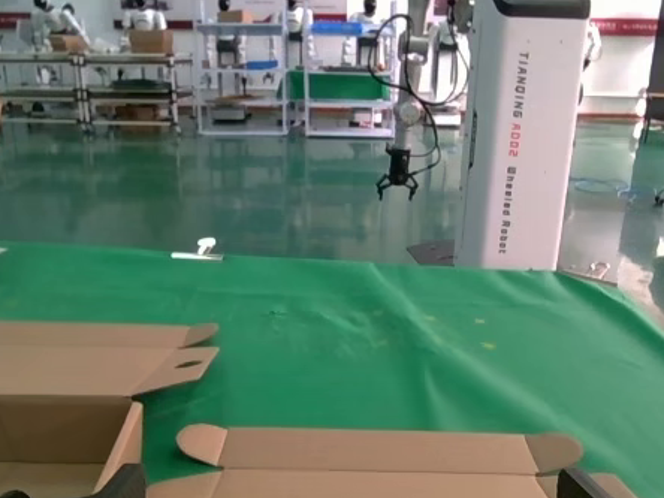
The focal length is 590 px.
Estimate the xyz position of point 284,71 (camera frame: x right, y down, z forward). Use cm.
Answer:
(-44.3, -167.6, 549.5)

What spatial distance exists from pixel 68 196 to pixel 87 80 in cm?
265.6

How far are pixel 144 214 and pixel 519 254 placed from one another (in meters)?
2.463

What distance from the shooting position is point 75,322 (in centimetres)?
64.7

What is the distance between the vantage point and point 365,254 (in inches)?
115.61

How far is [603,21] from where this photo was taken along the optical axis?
5.518m

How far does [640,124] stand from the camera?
5.719 m

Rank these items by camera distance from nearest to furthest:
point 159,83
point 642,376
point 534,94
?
point 642,376 → point 534,94 → point 159,83

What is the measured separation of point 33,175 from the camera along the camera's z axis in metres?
4.290

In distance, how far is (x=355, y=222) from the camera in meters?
3.435

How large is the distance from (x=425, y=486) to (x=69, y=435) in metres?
0.262

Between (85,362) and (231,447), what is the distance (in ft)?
0.596

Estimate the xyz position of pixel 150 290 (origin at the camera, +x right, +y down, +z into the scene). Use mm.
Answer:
(-226, 52, 730)

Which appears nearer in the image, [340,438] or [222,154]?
[340,438]

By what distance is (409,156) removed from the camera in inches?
82.71

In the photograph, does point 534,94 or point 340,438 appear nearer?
point 340,438

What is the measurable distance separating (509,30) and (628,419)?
1221mm

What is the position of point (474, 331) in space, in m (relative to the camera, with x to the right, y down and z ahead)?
(0.158, 0.091, 0.650)

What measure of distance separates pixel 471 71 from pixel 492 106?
143mm

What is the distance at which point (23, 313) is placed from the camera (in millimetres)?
664

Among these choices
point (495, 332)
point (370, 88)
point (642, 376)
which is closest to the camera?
point (642, 376)

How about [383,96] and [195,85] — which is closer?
[383,96]

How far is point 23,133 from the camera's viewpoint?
5834mm
